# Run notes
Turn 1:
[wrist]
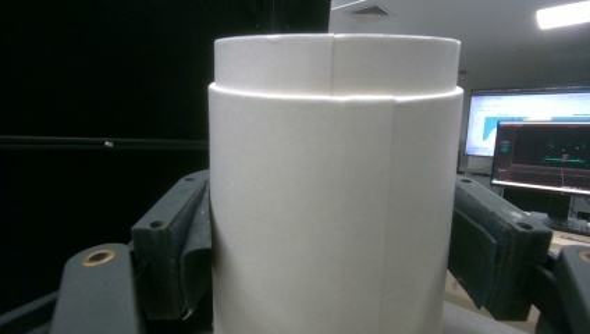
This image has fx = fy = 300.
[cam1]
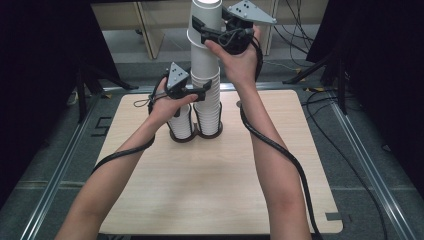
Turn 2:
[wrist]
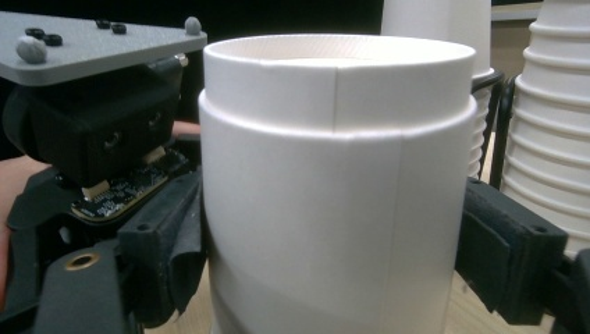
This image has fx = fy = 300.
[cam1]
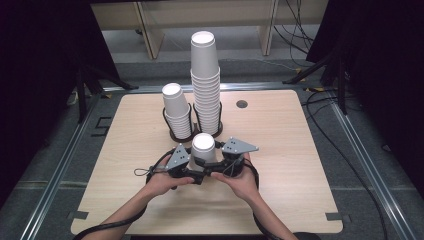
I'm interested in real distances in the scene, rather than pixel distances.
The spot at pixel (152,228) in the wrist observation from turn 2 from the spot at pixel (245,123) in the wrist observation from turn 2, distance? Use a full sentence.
Between the spot at pixel (152,228) in the wrist observation from turn 2 and the spot at pixel (245,123) in the wrist observation from turn 2, the distance is 3.0 cm.
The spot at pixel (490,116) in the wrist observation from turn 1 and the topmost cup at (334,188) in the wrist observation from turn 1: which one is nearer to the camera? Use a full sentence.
Out of the spot at pixel (490,116) in the wrist observation from turn 1 and the topmost cup at (334,188) in the wrist observation from turn 1, closest to the camera is the topmost cup at (334,188) in the wrist observation from turn 1.
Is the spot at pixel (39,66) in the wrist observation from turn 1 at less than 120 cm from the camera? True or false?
true
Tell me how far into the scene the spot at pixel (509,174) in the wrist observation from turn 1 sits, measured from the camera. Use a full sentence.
The spot at pixel (509,174) in the wrist observation from turn 1 lies at roughly 164.4 cm from the camera.
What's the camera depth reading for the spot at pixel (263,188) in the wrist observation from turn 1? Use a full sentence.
The distance from the camera to the spot at pixel (263,188) in the wrist observation from turn 1 is 6.3 cm.
